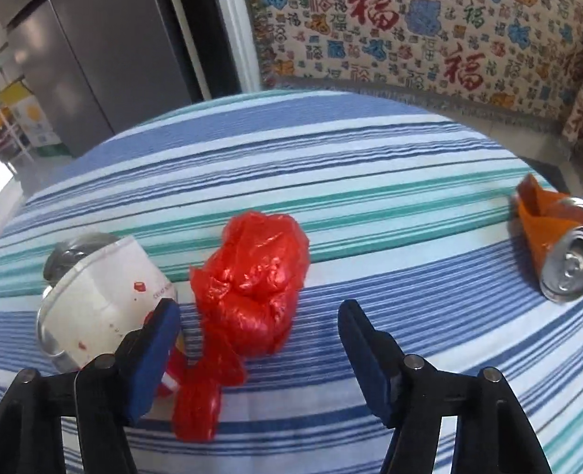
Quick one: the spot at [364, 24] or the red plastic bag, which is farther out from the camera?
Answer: the spot at [364, 24]
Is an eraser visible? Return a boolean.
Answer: false
